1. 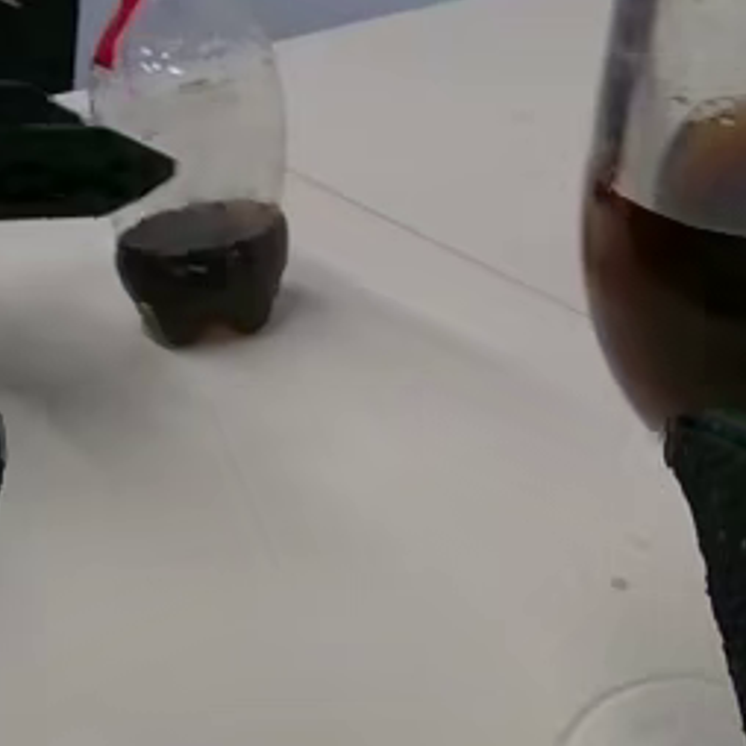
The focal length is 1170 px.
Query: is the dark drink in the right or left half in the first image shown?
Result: Left.
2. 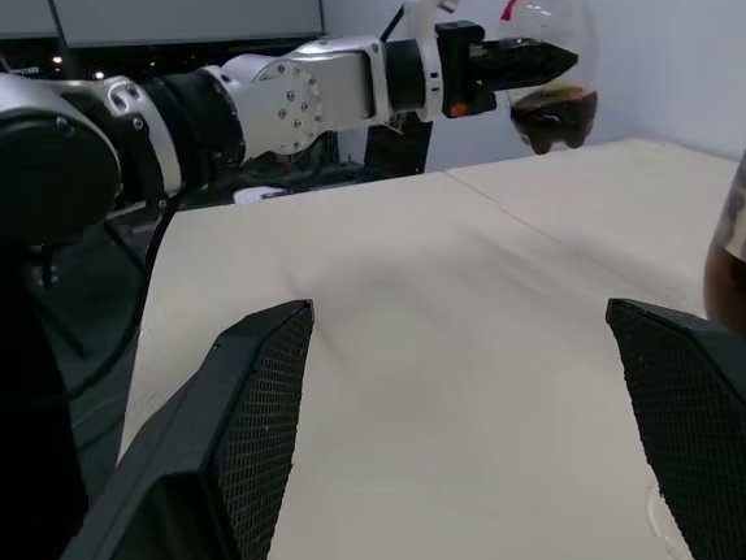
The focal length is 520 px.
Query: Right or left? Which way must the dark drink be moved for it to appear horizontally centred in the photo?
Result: Left.
